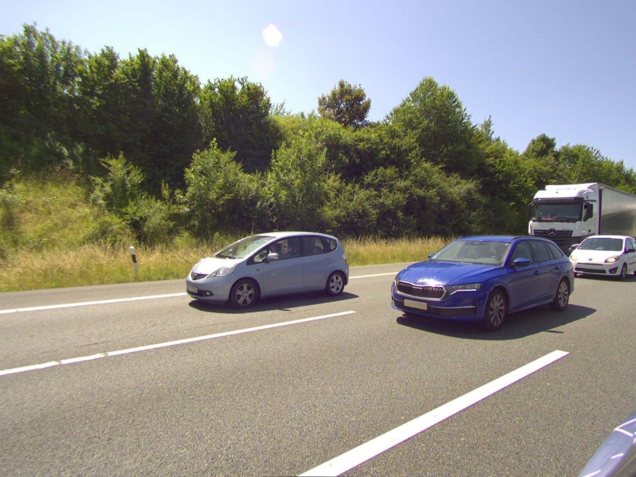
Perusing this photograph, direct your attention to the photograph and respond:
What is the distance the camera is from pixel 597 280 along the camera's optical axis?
42.3 ft

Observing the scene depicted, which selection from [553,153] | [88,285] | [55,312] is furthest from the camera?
[553,153]

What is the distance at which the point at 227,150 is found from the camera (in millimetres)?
25157

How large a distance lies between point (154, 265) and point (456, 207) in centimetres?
2410

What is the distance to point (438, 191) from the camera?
28997 mm

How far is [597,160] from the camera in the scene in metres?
63.3

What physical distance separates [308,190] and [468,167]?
2083 cm

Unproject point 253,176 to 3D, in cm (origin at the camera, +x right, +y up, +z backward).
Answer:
(-359, 331, -2189)

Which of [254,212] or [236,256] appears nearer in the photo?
[236,256]

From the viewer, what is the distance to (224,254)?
28.3 feet

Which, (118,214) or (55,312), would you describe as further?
(118,214)

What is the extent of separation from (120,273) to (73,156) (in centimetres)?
1088

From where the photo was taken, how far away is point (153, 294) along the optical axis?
30.1 feet

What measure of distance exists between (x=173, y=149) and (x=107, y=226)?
29.7 ft

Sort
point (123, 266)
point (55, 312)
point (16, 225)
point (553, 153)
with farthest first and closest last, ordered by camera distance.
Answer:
1. point (553, 153)
2. point (16, 225)
3. point (123, 266)
4. point (55, 312)

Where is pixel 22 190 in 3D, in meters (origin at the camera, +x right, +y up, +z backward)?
(-12.62, 1.97, -16.58)

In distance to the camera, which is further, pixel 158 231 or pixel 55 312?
pixel 158 231

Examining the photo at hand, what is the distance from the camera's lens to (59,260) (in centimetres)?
1128

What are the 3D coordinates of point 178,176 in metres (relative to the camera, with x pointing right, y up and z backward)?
(-8.17, 3.52, -22.95)

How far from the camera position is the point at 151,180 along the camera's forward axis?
21363 mm

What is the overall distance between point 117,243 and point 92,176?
6539 mm

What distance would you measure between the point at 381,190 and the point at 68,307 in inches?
872

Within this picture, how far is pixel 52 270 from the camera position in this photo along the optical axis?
11093 millimetres
